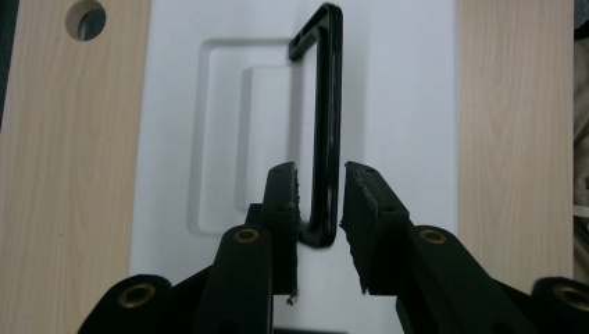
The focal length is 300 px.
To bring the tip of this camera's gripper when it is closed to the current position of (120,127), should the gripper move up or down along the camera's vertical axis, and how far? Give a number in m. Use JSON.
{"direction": "up", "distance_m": 0.051}

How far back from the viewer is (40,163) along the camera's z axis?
13.05 inches

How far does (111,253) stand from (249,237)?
0.31 m

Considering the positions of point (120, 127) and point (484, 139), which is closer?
point (484, 139)

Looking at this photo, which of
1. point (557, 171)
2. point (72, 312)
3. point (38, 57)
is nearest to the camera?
point (557, 171)

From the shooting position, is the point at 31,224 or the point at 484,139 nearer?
the point at 484,139

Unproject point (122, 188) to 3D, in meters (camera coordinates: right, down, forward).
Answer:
(-0.183, 0.023, 0.320)

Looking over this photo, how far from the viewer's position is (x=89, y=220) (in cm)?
32.1

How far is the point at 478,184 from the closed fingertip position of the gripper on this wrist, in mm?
244

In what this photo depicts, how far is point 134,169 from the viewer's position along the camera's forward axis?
1.054ft

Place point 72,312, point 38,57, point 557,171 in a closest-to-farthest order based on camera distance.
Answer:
point 557,171
point 72,312
point 38,57

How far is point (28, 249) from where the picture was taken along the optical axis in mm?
324

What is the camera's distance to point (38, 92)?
339 mm

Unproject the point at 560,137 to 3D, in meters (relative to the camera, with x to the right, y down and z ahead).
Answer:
(0.255, -0.029, 0.287)

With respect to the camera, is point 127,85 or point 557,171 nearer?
point 557,171

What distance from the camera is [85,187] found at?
324mm

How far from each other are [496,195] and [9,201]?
512 mm

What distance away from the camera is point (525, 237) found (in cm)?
28.3

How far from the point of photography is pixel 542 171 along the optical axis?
0.938ft

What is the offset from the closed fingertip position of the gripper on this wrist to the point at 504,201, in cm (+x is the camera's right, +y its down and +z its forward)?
(19.2, 2.5, 17.3)

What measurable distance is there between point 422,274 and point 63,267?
15.12 inches

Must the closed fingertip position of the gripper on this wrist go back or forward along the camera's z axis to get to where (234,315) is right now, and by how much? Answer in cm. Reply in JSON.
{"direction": "back", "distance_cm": 6.3}

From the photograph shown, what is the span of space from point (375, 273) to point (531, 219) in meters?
0.29

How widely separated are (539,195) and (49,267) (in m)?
0.50

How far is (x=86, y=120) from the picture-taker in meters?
0.33

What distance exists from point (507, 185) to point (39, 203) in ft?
1.60

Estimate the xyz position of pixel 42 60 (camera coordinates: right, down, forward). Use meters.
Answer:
(-0.288, -0.122, 0.342)
